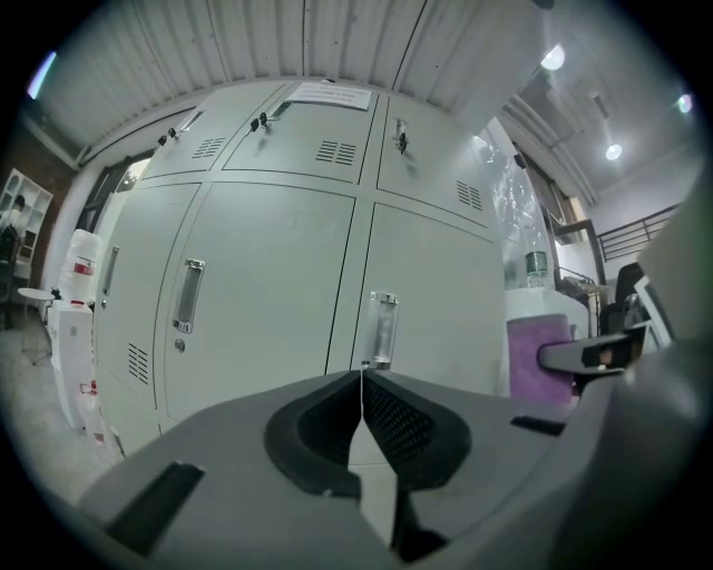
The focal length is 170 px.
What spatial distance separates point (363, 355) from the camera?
21.5 cm

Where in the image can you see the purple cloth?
(531,356)

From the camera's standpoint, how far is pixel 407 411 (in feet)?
0.205

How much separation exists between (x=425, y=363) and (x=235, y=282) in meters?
0.295

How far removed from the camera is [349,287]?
0.227 metres

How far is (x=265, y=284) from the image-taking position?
0.684 feet

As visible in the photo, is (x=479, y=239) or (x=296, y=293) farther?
(x=479, y=239)

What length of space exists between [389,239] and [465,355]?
0.748ft

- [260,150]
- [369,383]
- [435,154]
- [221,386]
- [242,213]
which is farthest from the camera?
[435,154]

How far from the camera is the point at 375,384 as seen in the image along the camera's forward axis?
0.091m

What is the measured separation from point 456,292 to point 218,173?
1.560 feet

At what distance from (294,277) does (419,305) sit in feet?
0.598

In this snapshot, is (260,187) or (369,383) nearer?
(369,383)

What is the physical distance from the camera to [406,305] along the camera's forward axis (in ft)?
0.776

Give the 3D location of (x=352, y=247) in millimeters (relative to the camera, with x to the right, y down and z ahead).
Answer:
(-8, -55, 237)

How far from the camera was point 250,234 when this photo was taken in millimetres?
215

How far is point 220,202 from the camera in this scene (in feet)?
0.703

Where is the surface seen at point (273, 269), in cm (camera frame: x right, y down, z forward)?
(-11.5, -2.2, 21.3)
